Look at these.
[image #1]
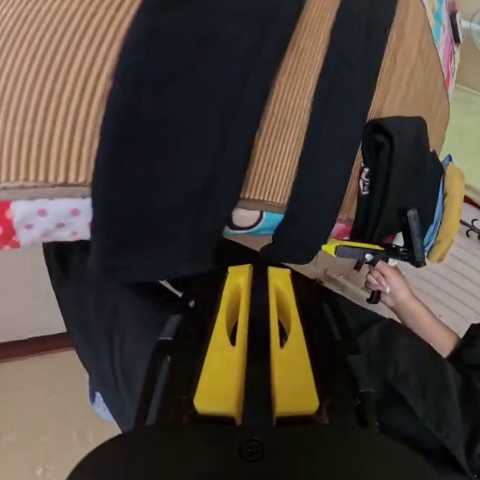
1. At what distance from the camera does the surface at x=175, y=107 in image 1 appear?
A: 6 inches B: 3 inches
A
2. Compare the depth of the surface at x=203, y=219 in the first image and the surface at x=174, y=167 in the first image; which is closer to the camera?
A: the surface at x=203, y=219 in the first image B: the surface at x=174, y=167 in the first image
B
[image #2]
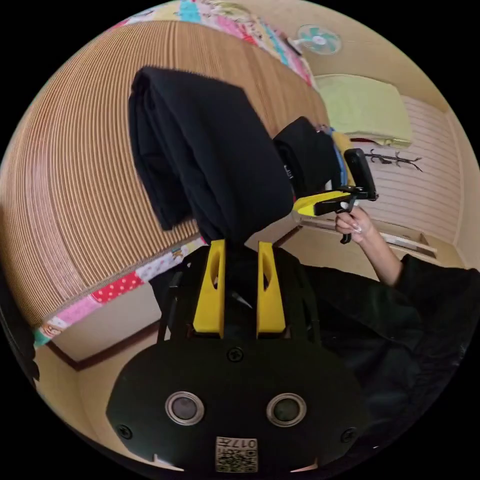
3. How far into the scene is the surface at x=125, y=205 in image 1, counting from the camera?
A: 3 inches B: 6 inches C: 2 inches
B
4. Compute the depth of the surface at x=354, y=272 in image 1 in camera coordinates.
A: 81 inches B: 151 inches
A
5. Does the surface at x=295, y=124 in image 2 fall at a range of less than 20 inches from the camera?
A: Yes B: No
A
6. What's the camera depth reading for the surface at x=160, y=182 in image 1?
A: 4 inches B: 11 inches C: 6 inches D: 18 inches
C
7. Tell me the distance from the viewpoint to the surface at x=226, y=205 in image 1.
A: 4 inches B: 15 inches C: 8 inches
C
